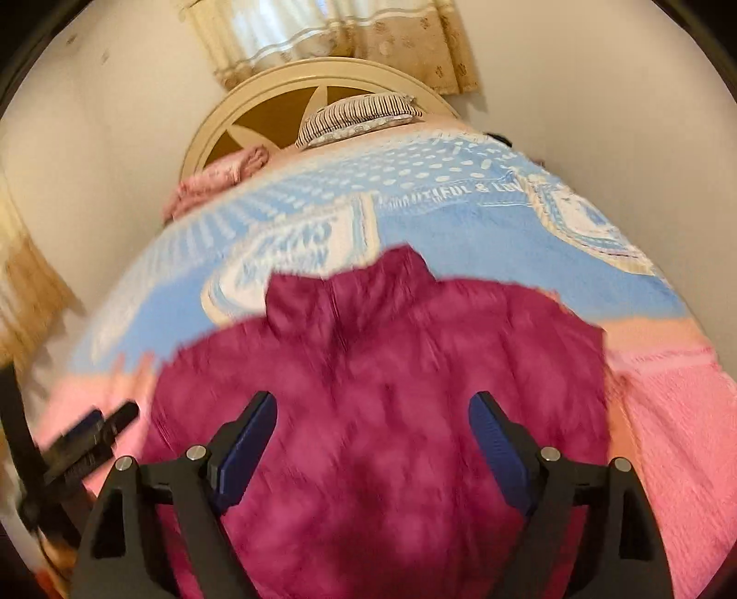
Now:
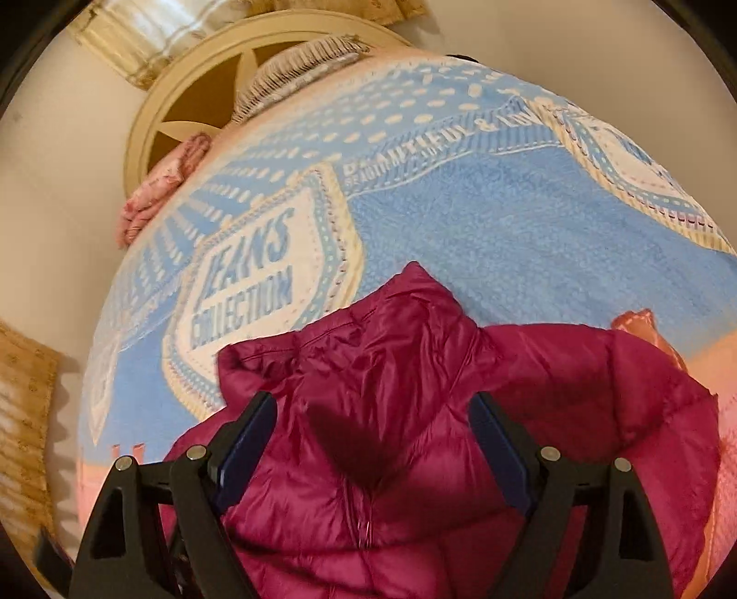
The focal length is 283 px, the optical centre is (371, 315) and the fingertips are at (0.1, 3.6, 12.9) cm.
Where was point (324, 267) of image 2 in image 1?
[352, 251]
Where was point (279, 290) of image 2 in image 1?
[317, 261]
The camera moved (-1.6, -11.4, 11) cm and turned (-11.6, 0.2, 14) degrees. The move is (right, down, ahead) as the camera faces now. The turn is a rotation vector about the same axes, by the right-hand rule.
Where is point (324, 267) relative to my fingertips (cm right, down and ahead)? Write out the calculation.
Same point in image 1: (352, 251)
Lens distortion: small
With the camera's turn undone = (352, 251) rotated by (11.6, -0.2, -14) degrees = (326, 195)
Shift in y = 195 - 267 = -72 px
Pixels from centre = 195 - 315 = -120 px
Depth = (focal length · move down - pixels from centre · move ahead) / shift = (283 · (-11.4) - (-120) · 11) / (-72) = (-3226.2 - (-1320)) / (-72) = -1906.2 / (-72) = 26.5 cm
Right of the camera = (x - centre x) · depth / focal length = (324 - 371) · 26.5 / 283 = -4.4 cm
Down from the camera = (y - centre y) · depth / focal length = (267 - 315) · 26.5 / 283 = -4.5 cm
Offset = (right, down, depth) - fingertips = (-4.4, -4.5, 26.5) - (0.1, 3.6, 12.9) = (-4.5, -8.1, 13.6) cm
Between the fingers? no
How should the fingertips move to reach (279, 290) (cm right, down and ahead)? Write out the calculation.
Same point in image 1: (317, 261)
Lens distortion: small
With the camera's turn undone = (317, 261) rotated by (11.6, -0.2, -14) degrees = (294, 215)
Shift in y = 215 - 290 = -75 px
Pixels from centre = 215 - 315 = -100 px
Depth = (focal length · move down - pixels from centre · move ahead) / shift = (283 · (-11.4) - (-100) · 11) / (-75) = (-3226.2 - (-1100)) / (-75) = -2126.2 / (-75) = 28.3 cm
Right of the camera ≈ -9.6 cm
Down from the camera ≈ -2.6 cm
Offset = (right, down, depth) - fingertips = (-9.6, -2.6, 28.3) - (0.1, 3.6, 12.9) = (-9.7, -6.2, 15.4) cm
Between the fingers? no
